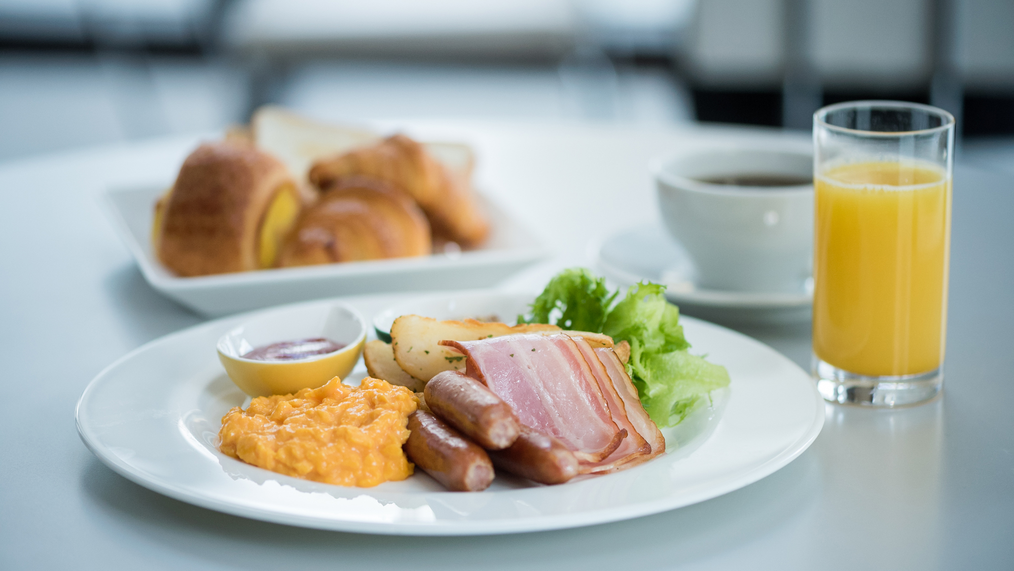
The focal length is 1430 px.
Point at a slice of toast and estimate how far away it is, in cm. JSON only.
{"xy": [335, 140], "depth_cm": 85.3}
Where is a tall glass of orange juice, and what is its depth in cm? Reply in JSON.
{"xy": [880, 251], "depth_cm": 51.6}
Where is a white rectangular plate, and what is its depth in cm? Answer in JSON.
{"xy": [321, 278], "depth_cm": 64.1}
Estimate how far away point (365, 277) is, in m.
0.650
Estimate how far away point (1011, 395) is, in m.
0.542
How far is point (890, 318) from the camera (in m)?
0.519
